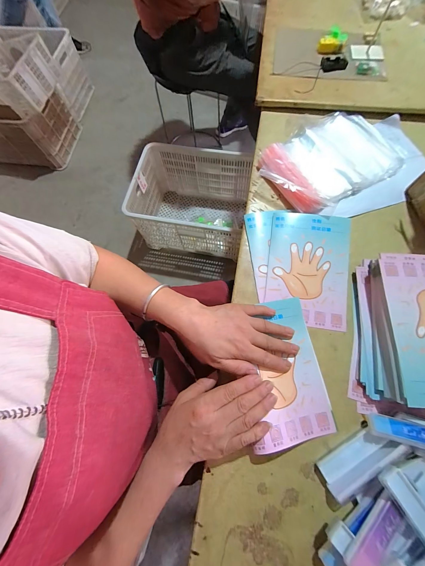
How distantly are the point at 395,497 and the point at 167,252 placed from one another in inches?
47.90

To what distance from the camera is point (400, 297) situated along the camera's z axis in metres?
0.335

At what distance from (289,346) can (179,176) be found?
1219mm

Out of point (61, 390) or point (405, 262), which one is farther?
point (405, 262)

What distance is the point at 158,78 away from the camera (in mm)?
1049

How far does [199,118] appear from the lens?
1.744 meters

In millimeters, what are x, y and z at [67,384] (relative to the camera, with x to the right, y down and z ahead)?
(-138, 96, 212)

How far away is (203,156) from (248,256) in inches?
35.84

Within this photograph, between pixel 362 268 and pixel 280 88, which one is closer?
pixel 362 268

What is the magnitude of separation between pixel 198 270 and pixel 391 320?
3.266 feet

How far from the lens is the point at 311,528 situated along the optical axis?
11.78 inches

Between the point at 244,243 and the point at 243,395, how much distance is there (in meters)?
0.270

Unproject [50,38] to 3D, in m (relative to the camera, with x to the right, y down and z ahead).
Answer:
(-1.054, -1.592, 1.450)

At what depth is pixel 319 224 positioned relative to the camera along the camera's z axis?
420 millimetres

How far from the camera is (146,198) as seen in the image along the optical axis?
4.048 ft

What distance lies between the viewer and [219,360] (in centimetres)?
32.2

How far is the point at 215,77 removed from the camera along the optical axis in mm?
957

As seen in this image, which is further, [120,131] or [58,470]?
[120,131]

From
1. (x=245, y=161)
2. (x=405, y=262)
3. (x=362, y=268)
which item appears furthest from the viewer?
(x=245, y=161)

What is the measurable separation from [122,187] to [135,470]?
1618 millimetres

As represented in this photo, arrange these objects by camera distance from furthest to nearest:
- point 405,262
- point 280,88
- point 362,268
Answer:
1. point 280,88
2. point 362,268
3. point 405,262

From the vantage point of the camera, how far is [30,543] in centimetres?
16.9

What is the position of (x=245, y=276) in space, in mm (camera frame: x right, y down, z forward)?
(61, -12, 417)
